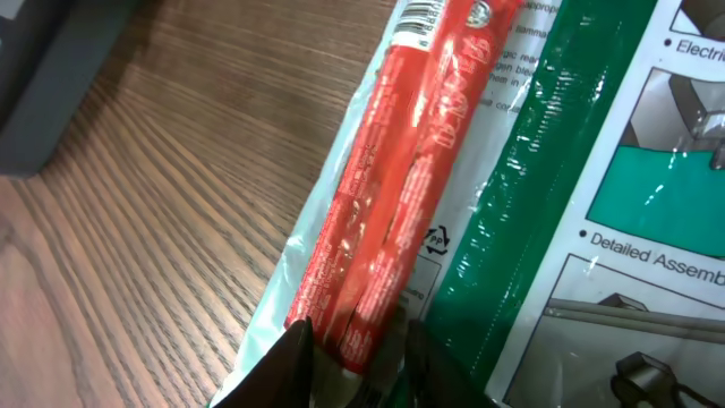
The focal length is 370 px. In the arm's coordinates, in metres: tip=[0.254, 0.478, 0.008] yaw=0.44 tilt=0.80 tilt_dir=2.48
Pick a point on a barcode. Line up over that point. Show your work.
Barcode: pixel (421, 18)
Going straight down, the gripper lands at: (358, 338)
Offset right in the picture ≈ 0.022 m
Offset up in the picture ≈ 0.082 m
Picture right, in the arm's axes = (cos(yaw), sin(yaw)) = (cos(0.44), sin(0.44)) = (0.905, 0.426)
Picture up, in the arm's axes = (-sin(yaw), cos(yaw)) = (-0.426, 0.905)
Move = offset right * picture right + offset up * picture up = 0.022 * (0.905, 0.426) + 0.082 * (-0.426, 0.905) = (-0.015, 0.084) m
Goal = tip + move = (0.254, 0.478) + (-0.015, 0.084) = (0.239, 0.562) m
Distance to move = sqrt((-0.015)^2 + 0.084^2) = 0.085 m
Lined up to begin with (within 0.02 m)? 0.085 >= 0.02, so no
